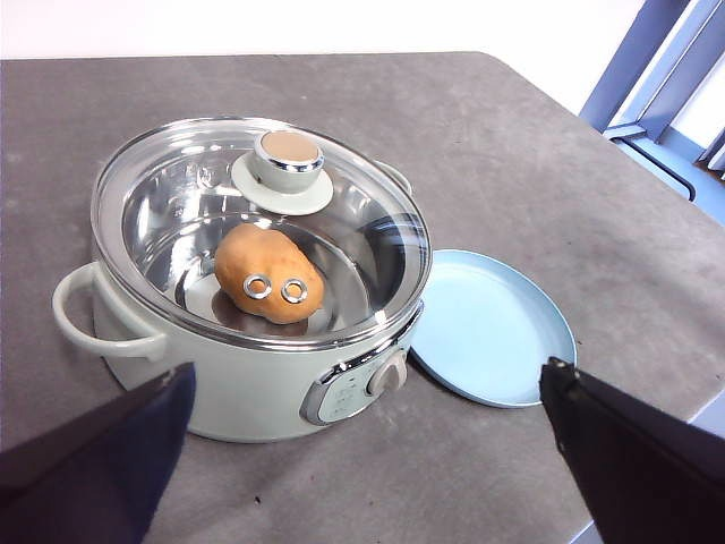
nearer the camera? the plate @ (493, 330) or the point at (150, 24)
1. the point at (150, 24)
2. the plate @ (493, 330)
2.
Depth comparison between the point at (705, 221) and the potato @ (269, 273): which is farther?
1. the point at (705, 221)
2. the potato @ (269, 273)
1.
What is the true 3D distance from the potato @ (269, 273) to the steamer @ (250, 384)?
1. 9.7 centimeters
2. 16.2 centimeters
1.
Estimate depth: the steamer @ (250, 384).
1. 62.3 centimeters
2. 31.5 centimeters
2.
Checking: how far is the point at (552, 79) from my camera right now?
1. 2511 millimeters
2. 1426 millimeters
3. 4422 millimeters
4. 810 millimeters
2.
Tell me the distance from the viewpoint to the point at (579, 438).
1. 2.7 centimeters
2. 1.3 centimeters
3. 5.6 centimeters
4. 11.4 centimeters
4.
